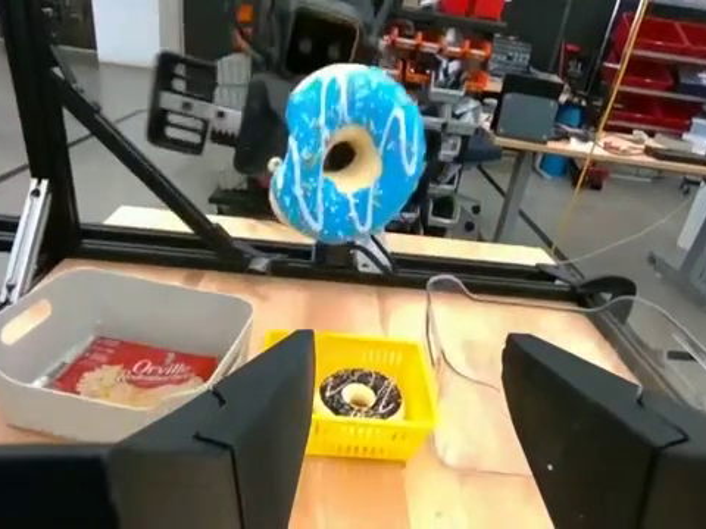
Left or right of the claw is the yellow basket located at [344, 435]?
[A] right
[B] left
[B] left
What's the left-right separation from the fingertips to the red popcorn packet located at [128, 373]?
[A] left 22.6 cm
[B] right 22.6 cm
[A] left 22.6 cm
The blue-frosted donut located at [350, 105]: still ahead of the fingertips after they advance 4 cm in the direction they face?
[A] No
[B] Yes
[B] Yes
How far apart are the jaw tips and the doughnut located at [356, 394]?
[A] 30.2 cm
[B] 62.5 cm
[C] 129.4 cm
[A] 30.2 cm
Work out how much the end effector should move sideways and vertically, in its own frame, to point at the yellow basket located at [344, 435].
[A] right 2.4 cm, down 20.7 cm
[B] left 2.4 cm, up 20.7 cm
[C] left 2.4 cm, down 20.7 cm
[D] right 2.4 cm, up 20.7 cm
[C] left 2.4 cm, down 20.7 cm
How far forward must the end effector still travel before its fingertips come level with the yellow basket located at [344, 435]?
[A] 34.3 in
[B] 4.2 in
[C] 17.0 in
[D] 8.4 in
[D] 8.4 in
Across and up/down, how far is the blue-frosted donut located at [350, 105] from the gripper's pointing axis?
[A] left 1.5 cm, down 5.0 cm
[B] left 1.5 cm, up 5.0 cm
[B] left 1.5 cm, up 5.0 cm
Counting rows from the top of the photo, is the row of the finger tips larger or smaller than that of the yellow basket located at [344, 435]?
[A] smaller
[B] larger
[A] smaller
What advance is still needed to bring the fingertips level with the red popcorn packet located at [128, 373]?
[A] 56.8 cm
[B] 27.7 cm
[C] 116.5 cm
[B] 27.7 cm
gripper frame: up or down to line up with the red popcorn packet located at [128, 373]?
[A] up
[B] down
[B] down
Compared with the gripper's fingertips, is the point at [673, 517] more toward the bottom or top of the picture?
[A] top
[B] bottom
[B] bottom
